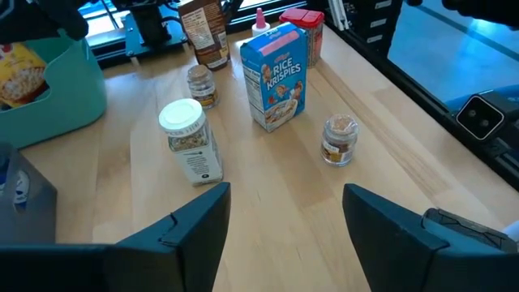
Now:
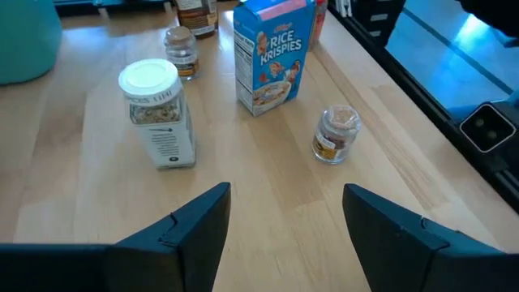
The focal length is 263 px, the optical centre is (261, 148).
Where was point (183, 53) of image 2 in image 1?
[203, 86]
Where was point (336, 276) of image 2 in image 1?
[350, 260]
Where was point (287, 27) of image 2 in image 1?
[286, 56]
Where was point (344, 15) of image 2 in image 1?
[341, 29]
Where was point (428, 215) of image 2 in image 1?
[431, 203]
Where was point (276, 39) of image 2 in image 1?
[277, 67]
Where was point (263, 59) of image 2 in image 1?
[269, 85]
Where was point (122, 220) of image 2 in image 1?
hidden
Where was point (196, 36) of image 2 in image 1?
[212, 69]
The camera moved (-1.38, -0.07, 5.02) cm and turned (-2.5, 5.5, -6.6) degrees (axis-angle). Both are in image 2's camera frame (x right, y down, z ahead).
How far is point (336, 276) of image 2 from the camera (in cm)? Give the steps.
Match in image 1: (350, 260)
Lens distortion: small
Without the rotation = (350, 260) rotated by (2.5, -5.5, 6.6) degrees = (309, 252)
Disparity in x = 309 − 336 = -27 px
Pixels from centre = 309 − 261 = 48 px
Depth = (focal length × move right − pixels from centre × move ahead) / disparity = (263 × (-1.38) − 48 × 5.02) / (-27) = (-362.94 − 240.96) / (-27) = -603.9 / (-27) = 22.4 cm
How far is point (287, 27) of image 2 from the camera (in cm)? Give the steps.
Match in image 1: (286, 56)
Lens distortion: small
Without the rotation = (286, 56) rotated by (2.5, -5.5, 6.6) degrees = (272, 46)
Disparity in y = 46 − 27 = 19 px
Pixels from centre = 46 − 148 = -102 px
Depth = (focal length × move down − pixels from centre × move ahead) / disparity = (263 × (-0.07) − (-102) × 5.02) / 19 = (-18.41 − (-512.04)) / 19 = 493.63 / 19 = 26.0 cm
